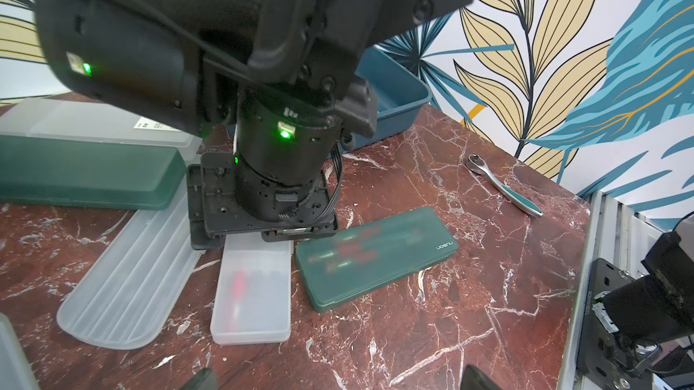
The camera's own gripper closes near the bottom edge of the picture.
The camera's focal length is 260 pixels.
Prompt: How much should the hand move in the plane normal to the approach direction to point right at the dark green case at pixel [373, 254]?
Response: 4.1 centimetres right, then 7.5 centimetres down

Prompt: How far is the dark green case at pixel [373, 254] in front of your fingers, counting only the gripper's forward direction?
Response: approximately 19.5 centimetres

